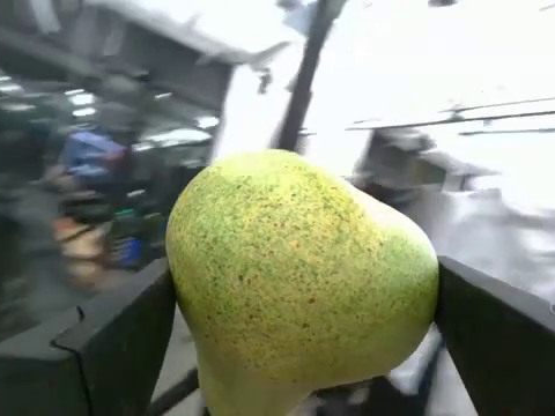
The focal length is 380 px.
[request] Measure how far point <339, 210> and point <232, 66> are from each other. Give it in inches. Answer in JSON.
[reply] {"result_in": 173.5}
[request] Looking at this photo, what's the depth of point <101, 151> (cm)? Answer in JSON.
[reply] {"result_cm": 354.1}
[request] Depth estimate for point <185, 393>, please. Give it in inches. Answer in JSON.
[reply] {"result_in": 23.0}
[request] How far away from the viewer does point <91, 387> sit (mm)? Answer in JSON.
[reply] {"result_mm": 65}
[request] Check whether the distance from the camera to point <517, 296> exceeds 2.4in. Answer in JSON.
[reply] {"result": true}
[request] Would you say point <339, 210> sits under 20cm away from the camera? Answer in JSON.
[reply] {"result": true}
